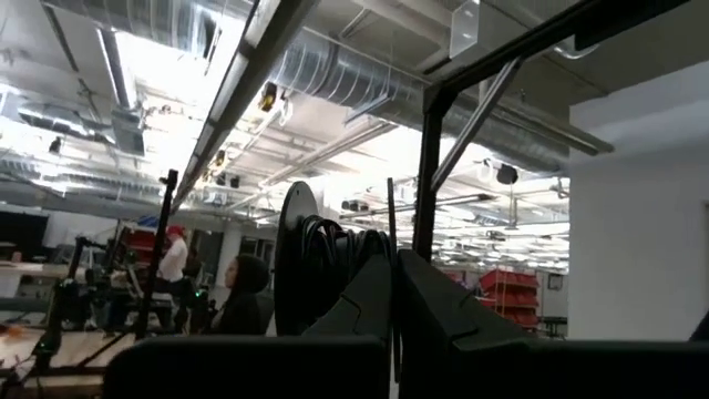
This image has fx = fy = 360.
Depth reading at the spot at pixel x=682, y=51? A rough figure will do. Reply in plain English.
The range from the camera to the spot at pixel x=682, y=51 is 2.7 m.
Compute the depth of the spot at pixel x=21, y=19 in camera coordinates. A rough figure will do. Reply in plain English.
The spot at pixel x=21, y=19 has a depth from the camera of 2.9 m.
From this vantage point, how far off is the spot at pixel x=394, y=108? A rough figure will do. Reply in plain English.
The camera sees the spot at pixel x=394, y=108 at a depth of 2.9 m.
Is the separation between the reel at x=316, y=266 and the camera under 0.28 m?
yes
